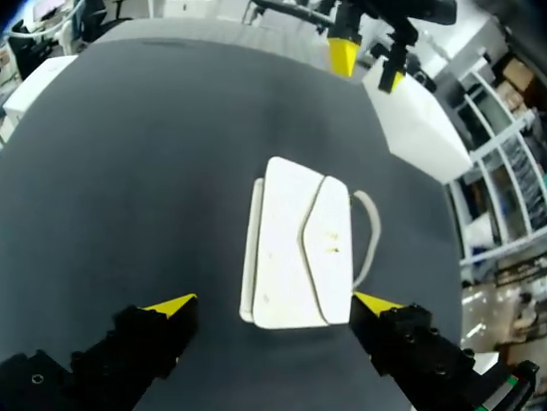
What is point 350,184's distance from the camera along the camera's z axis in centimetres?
38.2

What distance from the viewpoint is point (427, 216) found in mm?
450

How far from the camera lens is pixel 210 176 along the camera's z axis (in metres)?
0.29

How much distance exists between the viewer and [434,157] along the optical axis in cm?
47.2

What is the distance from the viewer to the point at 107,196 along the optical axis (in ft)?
0.75

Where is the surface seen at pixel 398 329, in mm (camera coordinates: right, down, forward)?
(47, 46, 59)

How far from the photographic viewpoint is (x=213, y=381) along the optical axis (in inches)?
7.16

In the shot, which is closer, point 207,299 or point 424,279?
point 207,299

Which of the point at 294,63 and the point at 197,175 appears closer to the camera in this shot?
the point at 197,175

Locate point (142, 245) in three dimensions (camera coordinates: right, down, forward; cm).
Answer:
(-16.3, 4.7, 22.5)

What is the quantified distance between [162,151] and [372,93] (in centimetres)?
65.6

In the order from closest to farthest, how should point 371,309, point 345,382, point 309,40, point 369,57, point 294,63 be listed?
point 371,309, point 345,382, point 294,63, point 309,40, point 369,57

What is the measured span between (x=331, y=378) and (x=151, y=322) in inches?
11.58

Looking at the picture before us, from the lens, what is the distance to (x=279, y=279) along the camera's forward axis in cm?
20.7

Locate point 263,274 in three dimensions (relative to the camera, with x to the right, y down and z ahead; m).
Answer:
(-0.010, 0.068, 0.203)

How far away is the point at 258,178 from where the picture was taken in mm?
318

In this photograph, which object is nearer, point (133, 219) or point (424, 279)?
point (133, 219)

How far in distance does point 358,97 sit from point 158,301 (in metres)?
0.71

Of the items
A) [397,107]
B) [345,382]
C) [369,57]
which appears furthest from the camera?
[369,57]

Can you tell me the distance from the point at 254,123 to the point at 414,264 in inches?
16.92

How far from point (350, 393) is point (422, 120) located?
579mm

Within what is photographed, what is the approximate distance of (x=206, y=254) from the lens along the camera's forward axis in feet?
0.81

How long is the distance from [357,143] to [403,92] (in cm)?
23.9
